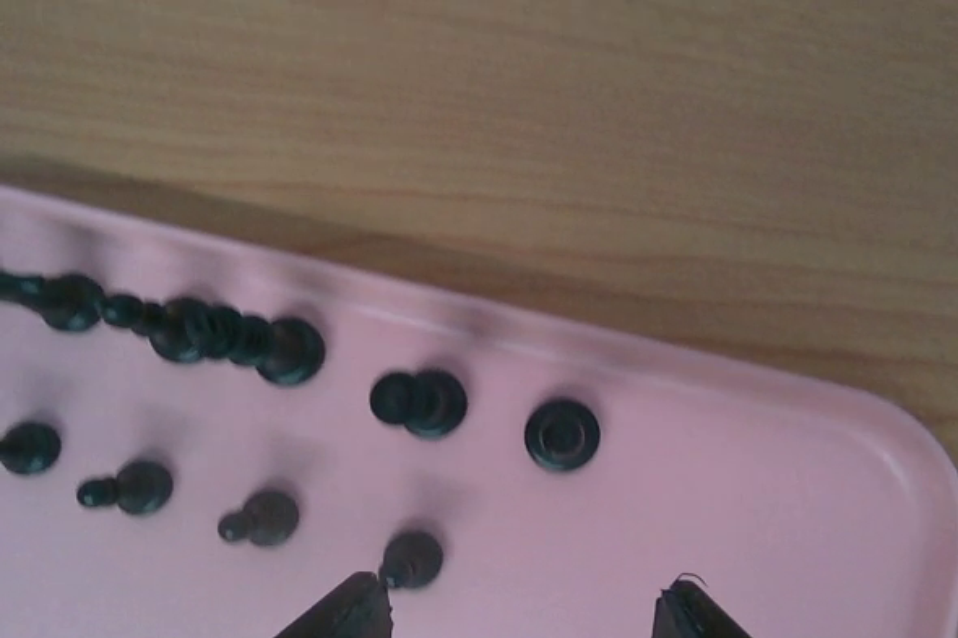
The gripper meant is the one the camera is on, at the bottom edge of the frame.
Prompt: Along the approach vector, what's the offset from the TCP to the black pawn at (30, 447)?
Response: 7.6 centimetres

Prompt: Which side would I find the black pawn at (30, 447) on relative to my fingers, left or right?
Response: left

